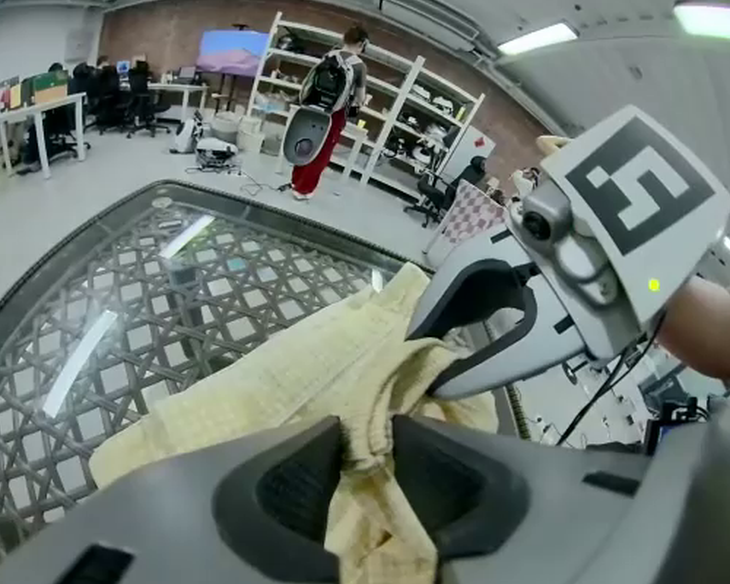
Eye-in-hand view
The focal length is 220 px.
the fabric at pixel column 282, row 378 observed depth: 15 cm
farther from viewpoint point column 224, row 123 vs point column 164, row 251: point column 224, row 123
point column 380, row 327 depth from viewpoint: 21 cm
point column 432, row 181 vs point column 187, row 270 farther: point column 432, row 181
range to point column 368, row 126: 288 cm
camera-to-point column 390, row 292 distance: 24 cm
